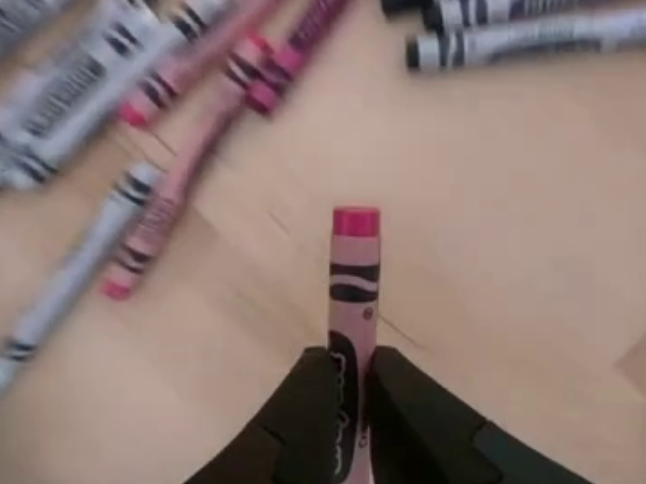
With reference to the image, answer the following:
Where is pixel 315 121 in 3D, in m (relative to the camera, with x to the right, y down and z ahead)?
(-0.002, -0.033, 0.165)

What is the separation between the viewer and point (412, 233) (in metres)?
0.16

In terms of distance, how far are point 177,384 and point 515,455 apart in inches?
4.81

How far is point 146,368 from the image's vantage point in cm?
17.0

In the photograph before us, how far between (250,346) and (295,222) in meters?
0.04

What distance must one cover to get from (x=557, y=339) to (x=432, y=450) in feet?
0.33

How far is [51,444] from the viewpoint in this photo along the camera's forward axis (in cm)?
17.3

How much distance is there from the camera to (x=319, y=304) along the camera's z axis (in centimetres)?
16.4

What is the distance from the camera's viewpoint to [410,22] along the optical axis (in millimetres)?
162

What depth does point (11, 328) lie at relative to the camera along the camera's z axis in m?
0.17

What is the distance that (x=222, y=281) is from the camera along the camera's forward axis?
167mm

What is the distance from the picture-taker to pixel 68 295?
17.0cm

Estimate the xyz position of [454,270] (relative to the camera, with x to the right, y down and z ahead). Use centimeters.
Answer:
(3.5, 0.8, 16.0)

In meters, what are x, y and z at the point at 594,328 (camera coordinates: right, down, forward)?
(0.071, 0.023, 0.157)

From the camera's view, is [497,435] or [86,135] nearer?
[497,435]

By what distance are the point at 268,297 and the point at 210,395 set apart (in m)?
0.03

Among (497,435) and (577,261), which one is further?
(577,261)

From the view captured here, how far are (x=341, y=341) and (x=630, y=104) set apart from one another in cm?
10.7

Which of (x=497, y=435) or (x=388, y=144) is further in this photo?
(x=388, y=144)

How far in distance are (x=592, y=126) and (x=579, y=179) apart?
0.01m

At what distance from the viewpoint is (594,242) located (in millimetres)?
157
